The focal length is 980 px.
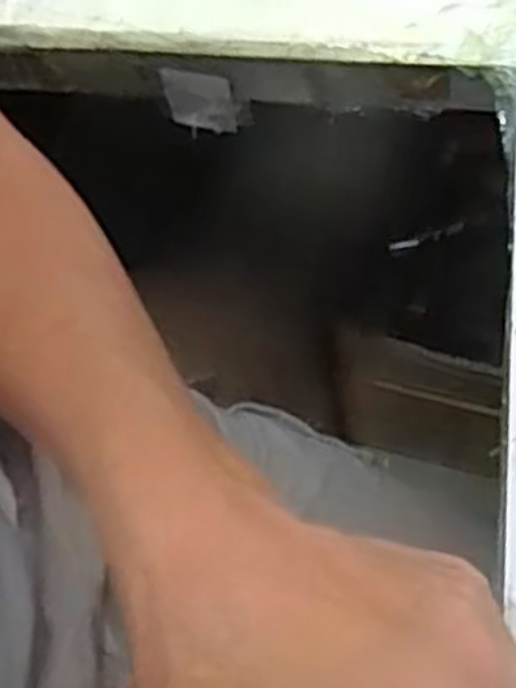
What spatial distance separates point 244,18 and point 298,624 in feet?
0.970

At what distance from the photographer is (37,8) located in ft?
1.537

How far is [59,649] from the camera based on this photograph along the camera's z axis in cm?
45.5

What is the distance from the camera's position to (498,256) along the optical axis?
922mm

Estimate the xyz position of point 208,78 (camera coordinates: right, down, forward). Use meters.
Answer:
(-0.023, -0.130, 0.478)

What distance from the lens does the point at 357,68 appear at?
44.1cm

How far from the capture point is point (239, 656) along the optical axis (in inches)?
9.60

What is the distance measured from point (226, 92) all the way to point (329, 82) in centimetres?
5.6

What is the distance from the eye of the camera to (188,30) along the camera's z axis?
0.445 metres

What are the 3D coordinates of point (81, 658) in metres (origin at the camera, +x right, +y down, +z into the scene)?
(-0.075, 0.137, 0.452)

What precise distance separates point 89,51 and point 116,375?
22.3 centimetres

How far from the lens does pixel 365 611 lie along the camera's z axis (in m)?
0.251

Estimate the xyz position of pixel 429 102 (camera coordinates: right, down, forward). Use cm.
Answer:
(8.5, -12.0, 47.2)

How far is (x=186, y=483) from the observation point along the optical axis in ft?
0.919

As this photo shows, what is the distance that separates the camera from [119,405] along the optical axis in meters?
0.302
